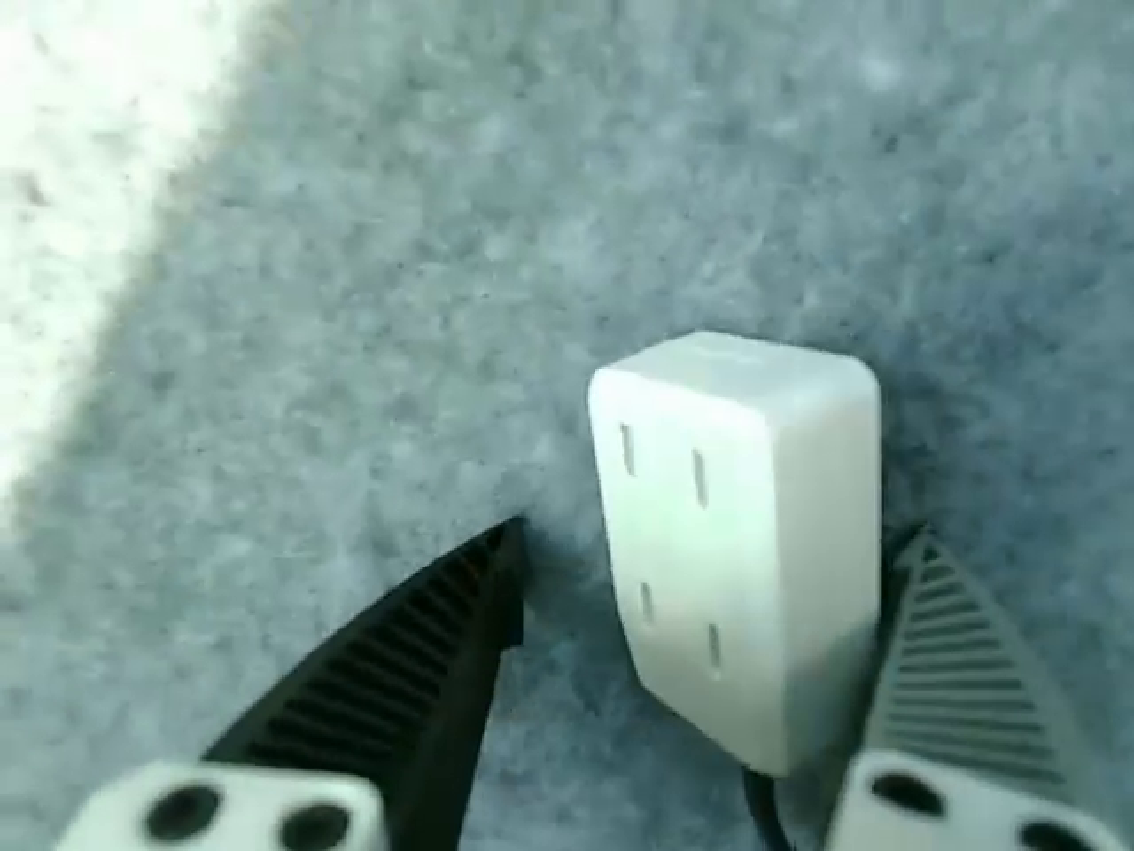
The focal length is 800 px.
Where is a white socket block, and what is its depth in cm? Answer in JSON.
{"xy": [737, 447], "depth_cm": 8.1}
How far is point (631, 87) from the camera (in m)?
0.091
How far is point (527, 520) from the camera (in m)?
0.112
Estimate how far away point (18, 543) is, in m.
0.119
